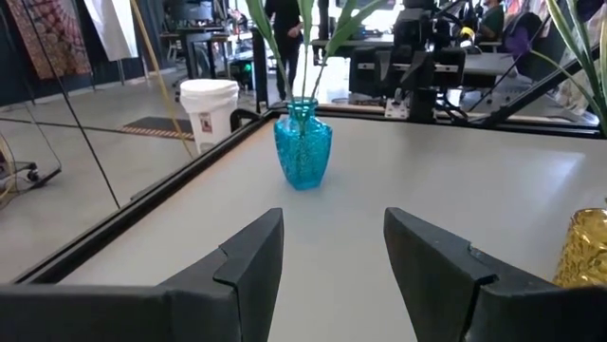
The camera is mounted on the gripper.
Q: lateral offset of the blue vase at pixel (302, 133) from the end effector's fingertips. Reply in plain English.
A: Compared with the fingertips, the blue vase at pixel (302, 133) sits off to the side by 1.7 centimeters to the left.
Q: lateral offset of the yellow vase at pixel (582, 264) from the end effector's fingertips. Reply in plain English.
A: Compared with the fingertips, the yellow vase at pixel (582, 264) sits off to the side by 22.6 centimeters to the right.
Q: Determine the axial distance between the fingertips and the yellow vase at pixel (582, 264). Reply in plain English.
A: The gripper's remaining advance to be level with the yellow vase at pixel (582, 264) is 12.2 centimeters.
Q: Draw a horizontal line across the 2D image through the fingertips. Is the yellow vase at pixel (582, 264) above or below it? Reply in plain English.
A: The yellow vase at pixel (582, 264) appears below the fingertips in the 2D image.
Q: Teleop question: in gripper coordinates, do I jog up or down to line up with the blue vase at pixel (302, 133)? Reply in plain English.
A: For pointing at the blue vase at pixel (302, 133), the required vertical shift in the gripper's own frame is down.
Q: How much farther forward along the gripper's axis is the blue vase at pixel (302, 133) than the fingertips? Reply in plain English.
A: The forward offset of the blue vase at pixel (302, 133) from the gripper's fingertips along the gripper's axis is 32.2 centimeters.
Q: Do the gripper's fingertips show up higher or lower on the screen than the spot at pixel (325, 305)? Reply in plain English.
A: The gripper's fingertips are higher in the shot.
